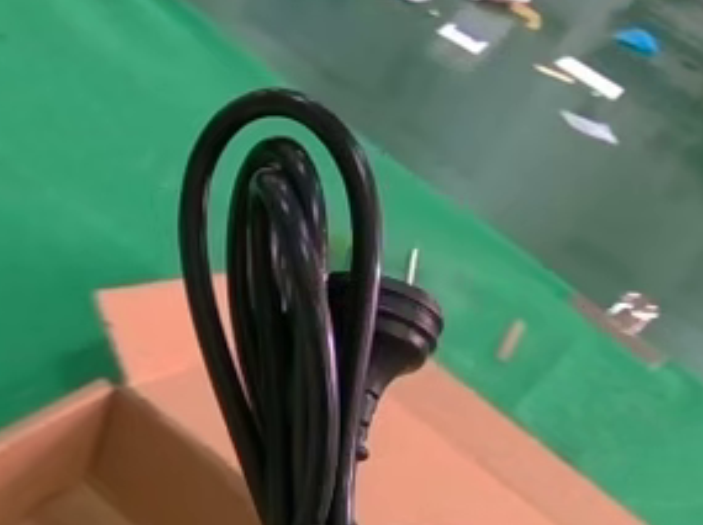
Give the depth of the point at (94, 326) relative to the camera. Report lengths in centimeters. ~46.0 cm
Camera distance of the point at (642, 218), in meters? ~3.067 m
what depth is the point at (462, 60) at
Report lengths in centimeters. ~345.2 cm
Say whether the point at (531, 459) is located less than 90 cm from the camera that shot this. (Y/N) Y
